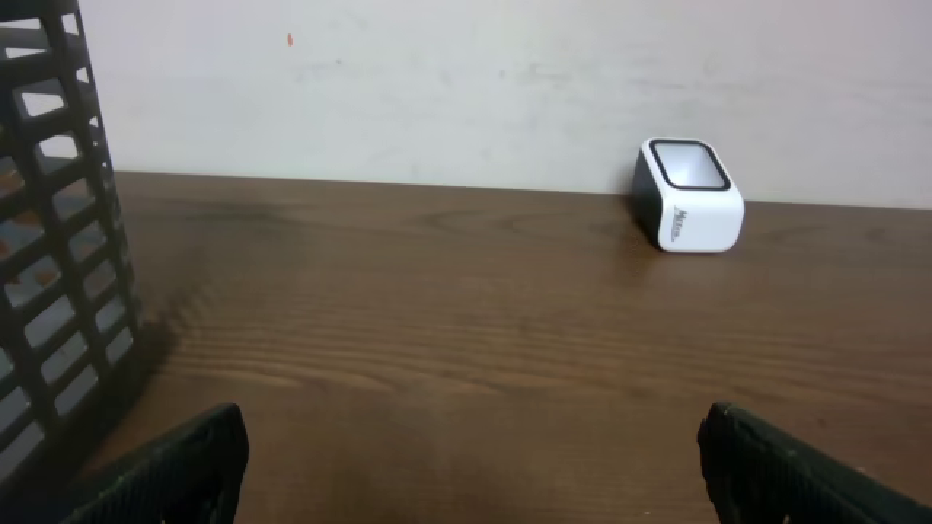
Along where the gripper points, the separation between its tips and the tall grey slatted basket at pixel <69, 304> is one hundred forty-eight millimetres.
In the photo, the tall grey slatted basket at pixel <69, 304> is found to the left of the gripper.
